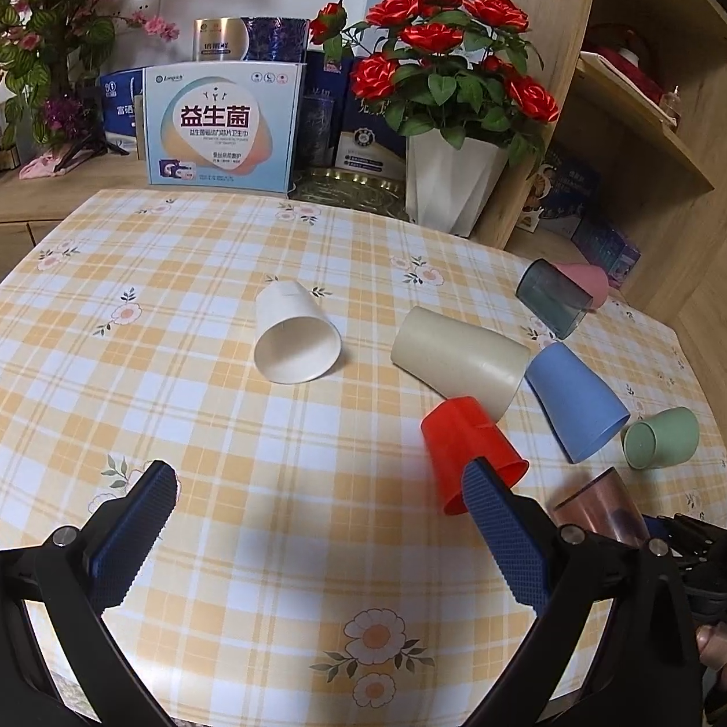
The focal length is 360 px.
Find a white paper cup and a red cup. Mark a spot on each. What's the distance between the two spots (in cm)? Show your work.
White paper cup: at (298, 343), depth ≈ 27.8 cm
Red cup: at (459, 433), depth ≈ 21.8 cm
Offset across the image ≈ 12.4 cm
Depth offset = 27.8 - 21.8 = 6.0 cm
Straight-line distance = √(offset across the image² + depth offset²) = √(12.4² + 6.0²) = 13.8 cm
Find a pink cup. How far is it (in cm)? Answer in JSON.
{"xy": [591, 278], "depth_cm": 40.6}
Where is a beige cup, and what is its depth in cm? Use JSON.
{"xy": [463, 359], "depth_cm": 25.6}
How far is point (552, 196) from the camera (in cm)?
65.4
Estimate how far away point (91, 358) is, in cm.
26.9
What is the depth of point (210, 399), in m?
0.264
